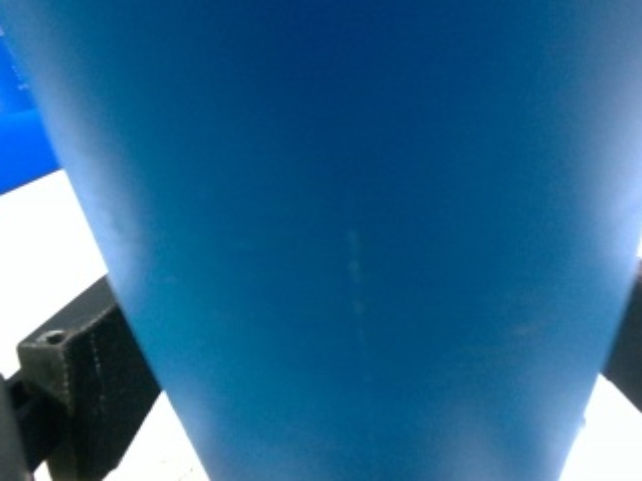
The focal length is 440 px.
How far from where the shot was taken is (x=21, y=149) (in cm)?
29.7

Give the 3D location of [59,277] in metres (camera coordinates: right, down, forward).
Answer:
(-0.131, 0.019, 0.222)

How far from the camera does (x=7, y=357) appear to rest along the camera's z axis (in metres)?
0.184

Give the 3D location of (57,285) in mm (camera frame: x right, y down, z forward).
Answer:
(-128, 22, 217)

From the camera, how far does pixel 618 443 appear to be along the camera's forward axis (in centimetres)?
12.5

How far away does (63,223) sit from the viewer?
26.1 centimetres

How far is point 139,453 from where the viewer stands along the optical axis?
0.472 ft

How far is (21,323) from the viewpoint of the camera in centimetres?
19.9

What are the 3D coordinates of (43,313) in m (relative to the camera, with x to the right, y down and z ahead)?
(-0.127, 0.033, 0.203)

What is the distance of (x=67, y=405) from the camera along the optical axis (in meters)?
0.064

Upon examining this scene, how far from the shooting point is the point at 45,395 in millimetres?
65

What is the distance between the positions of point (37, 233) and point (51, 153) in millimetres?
83

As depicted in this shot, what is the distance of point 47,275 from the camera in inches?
8.83
